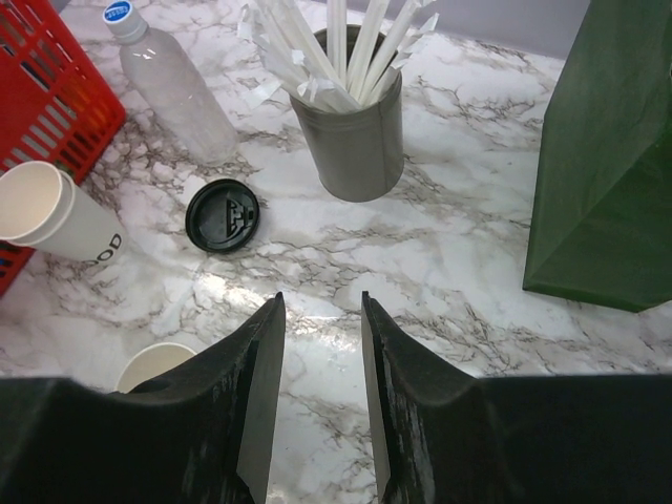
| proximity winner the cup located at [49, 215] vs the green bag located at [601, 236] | The green bag. |
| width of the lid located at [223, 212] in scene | 91 millimetres. |
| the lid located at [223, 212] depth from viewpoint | 502 millimetres. |
